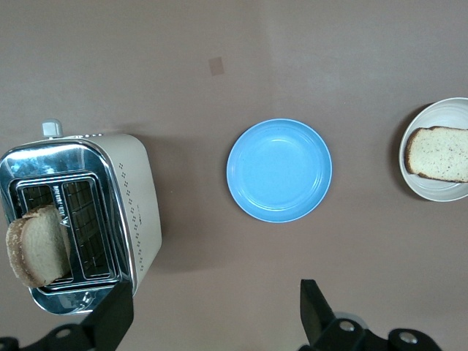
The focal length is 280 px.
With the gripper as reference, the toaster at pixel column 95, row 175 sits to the left.
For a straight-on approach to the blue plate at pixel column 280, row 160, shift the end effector 9.4 centimetres right and 6.3 centimetres up.
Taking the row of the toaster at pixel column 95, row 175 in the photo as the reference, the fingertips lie below it.
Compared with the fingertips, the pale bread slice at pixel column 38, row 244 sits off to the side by 24.2 centimetres left.
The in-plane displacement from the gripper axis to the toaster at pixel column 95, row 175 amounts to 17.2 centimetres left and 4.8 centimetres up.
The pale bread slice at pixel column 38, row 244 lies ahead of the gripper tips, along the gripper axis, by 19.0 centimetres.
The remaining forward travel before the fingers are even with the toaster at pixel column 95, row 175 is 20.5 centimetres.
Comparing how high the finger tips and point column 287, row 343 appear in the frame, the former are higher.
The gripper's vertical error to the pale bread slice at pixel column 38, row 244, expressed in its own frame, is 3.9 centimetres down.
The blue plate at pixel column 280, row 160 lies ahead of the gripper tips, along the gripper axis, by 38.7 centimetres.
